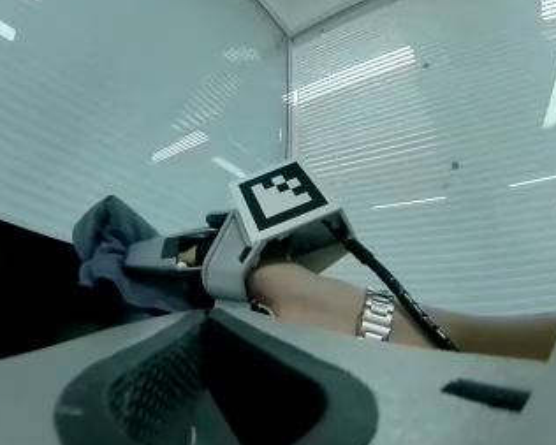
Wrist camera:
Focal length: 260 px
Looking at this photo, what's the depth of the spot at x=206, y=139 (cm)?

The depth at the spot at x=206, y=139 is 63.1 centimetres.

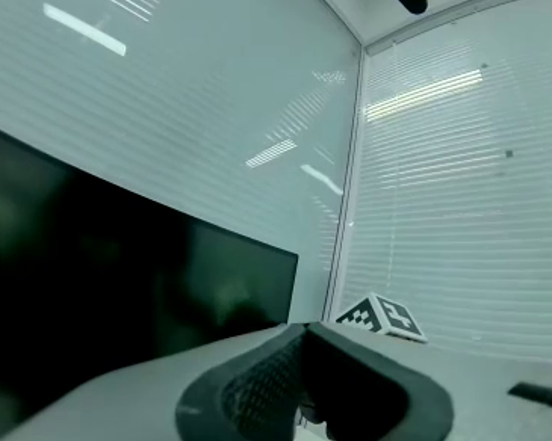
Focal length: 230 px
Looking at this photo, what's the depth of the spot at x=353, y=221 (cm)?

The depth at the spot at x=353, y=221 is 74.1 centimetres.

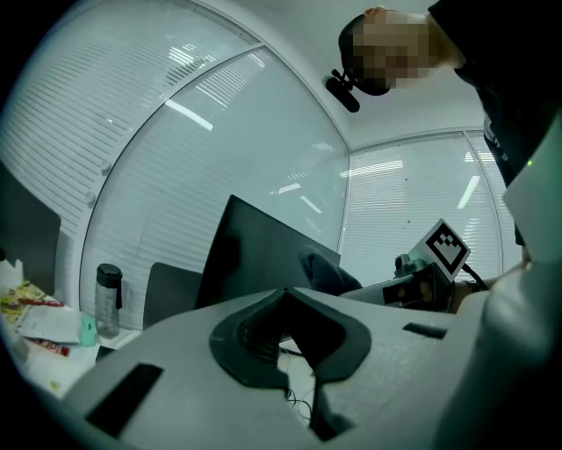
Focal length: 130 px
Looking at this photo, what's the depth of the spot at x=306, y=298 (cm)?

The depth at the spot at x=306, y=298 is 8.6 centimetres.

